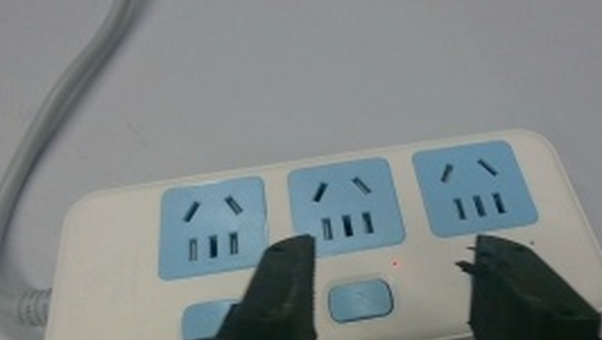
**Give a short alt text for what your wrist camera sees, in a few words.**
Gripper over a white and blue power strip

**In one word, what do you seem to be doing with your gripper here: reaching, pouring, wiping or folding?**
Reaching

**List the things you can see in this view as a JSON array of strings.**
["power strip", "power cord", "gripper fingers", "pale grey surface"]

**Give the depth of the power strip located at 121,316 relative to the camera.**
14.3 centimeters from the camera.

